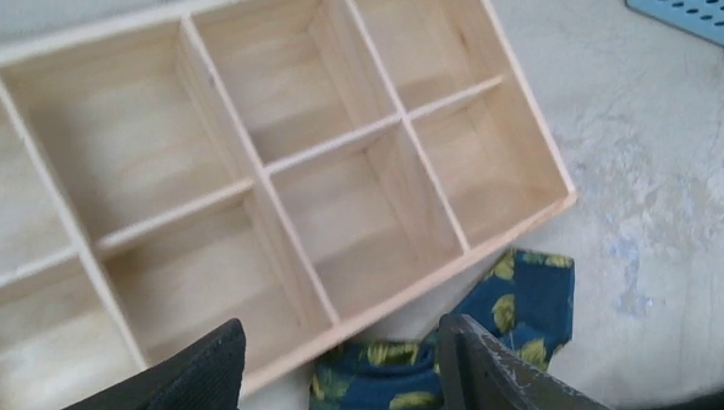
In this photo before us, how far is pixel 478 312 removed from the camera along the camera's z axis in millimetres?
303

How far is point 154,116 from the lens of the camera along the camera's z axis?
267mm

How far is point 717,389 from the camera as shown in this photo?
0.817ft

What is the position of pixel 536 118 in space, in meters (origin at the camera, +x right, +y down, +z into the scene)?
(0.094, -0.047, 0.284)

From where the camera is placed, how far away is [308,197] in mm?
287

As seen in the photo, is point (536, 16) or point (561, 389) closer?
point (561, 389)

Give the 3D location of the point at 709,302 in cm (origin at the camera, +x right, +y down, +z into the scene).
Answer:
(26.1, 7.3, 37.9)

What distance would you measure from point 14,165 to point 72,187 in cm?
2.5

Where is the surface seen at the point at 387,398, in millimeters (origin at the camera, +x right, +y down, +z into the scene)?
(12, 94, 250)

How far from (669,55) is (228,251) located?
36.7cm

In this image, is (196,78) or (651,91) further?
(651,91)

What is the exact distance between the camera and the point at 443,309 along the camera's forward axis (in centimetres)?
30.3

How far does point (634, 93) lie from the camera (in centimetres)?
38.8

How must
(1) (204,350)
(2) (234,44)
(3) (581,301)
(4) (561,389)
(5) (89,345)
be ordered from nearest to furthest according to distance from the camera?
(4) (561,389), (1) (204,350), (5) (89,345), (2) (234,44), (3) (581,301)

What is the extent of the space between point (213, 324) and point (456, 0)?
21.7cm

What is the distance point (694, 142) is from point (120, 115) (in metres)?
0.401

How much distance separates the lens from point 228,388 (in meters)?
0.129

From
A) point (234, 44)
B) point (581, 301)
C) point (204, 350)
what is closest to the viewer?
point (204, 350)

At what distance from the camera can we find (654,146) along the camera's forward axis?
15.22 inches

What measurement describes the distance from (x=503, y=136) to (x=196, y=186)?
17.5 centimetres

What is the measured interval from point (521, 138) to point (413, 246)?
8.7 centimetres

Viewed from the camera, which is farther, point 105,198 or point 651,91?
point 651,91

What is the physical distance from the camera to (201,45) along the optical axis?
23.0 cm
